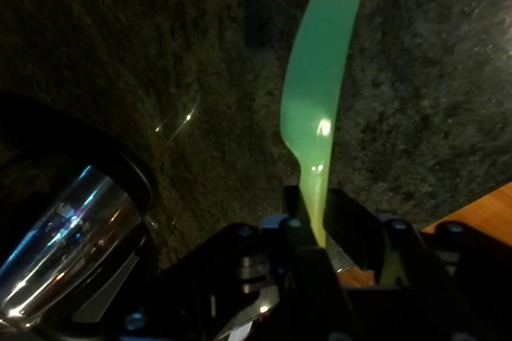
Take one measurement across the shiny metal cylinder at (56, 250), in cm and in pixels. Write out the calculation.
True span ≈ 8.5 cm
Edge pixels: (32, 226), (84, 277)
Span in the image = sqrt((84 - 32)^2 + (277 - 226)^2) = 73 px
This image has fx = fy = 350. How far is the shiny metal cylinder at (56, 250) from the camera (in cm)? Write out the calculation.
Distance from the camera = focal length * true span / span in the image = 350 * 8.5 / 73 = 40.8 cm
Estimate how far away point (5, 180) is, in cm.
67.3
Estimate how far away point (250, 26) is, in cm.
28.2
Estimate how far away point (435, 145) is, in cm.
29.6
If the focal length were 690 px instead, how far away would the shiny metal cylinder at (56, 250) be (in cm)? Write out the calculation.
Distance from the camera = focal length * true span / span in the image = 690 * 8.5 / 73 = 80.3 cm
